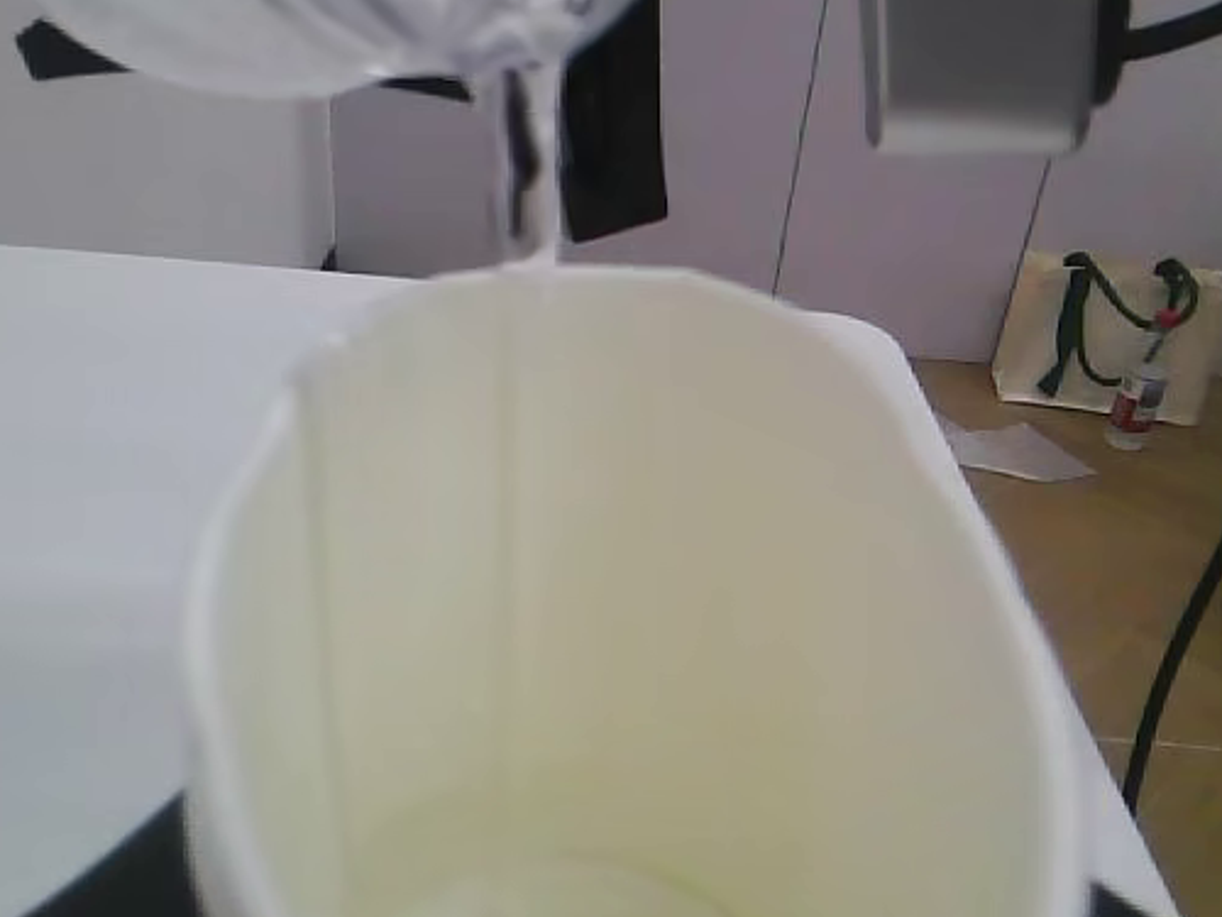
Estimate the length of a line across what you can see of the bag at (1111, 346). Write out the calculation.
True span ≈ 24.4 cm
Edges: (1103, 411), (1123, 266)
Span in pixels = √((1123 − 1103)² + (411 − 266)²) = 146 px
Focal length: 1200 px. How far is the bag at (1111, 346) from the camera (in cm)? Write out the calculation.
Depth = focal length × true span ÷ span in pixels = 1200 × 24.4 ÷ 146 = 200.5 cm
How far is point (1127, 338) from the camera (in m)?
2.018
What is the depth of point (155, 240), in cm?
124.7
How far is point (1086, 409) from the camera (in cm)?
203.4
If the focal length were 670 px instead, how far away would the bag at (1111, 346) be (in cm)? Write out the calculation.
Depth = focal length × true span ÷ span in pixels = 670 × 24.4 ÷ 146 = 112.0 cm
